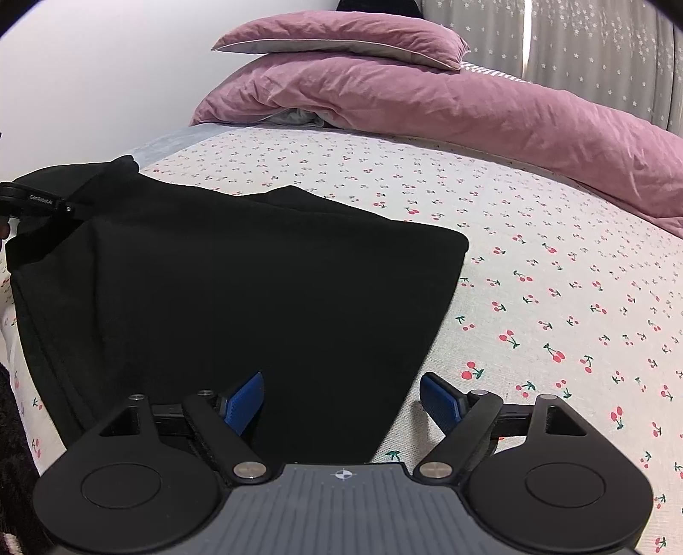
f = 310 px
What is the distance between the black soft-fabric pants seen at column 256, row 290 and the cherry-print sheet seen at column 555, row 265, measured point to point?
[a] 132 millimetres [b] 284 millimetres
b
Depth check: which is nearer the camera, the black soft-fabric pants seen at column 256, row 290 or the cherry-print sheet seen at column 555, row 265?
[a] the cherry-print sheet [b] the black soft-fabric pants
b
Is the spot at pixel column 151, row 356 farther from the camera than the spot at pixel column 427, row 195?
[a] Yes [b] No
b
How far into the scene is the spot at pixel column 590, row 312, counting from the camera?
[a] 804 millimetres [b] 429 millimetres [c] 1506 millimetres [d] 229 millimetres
d
